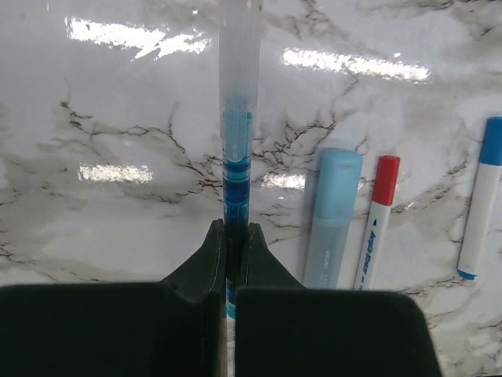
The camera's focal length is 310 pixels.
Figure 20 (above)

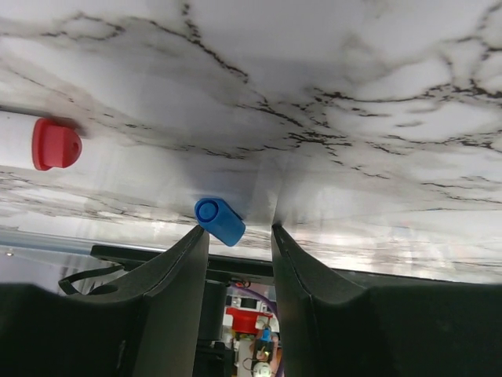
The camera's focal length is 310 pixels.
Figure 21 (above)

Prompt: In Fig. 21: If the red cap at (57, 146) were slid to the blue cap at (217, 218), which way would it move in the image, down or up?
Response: down

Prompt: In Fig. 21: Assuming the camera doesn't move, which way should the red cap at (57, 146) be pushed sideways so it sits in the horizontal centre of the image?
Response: right

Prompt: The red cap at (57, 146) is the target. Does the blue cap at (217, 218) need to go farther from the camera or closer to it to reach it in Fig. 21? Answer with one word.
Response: closer

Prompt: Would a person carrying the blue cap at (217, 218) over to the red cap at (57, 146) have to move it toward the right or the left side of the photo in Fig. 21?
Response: left

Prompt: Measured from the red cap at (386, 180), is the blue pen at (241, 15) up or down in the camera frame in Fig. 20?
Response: up

